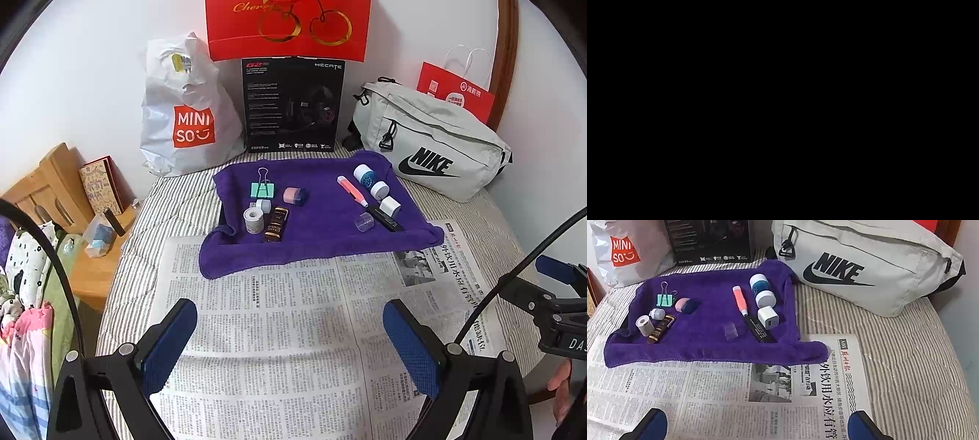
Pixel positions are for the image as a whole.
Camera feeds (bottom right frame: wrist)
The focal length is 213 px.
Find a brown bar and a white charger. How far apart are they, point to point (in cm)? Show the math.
Brown bar: pixel (661, 330), depth ~ 36.9 cm
White charger: pixel (767, 318), depth ~ 34.4 cm
Gap in the image plane ~ 19.9 cm
Depth gap = 36.9 - 34.4 = 2.5 cm
Distance = sqrt(gap in the image plane**2 + depth gap**2) = sqrt(19.9**2 + 2.5**2) = 20.1 cm
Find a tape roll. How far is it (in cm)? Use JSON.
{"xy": [644, 325], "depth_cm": 35.6}
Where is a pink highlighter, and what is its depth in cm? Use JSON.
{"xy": [740, 300], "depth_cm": 39.6}
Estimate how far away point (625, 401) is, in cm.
29.7
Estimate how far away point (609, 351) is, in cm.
32.7
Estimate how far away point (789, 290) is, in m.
0.381
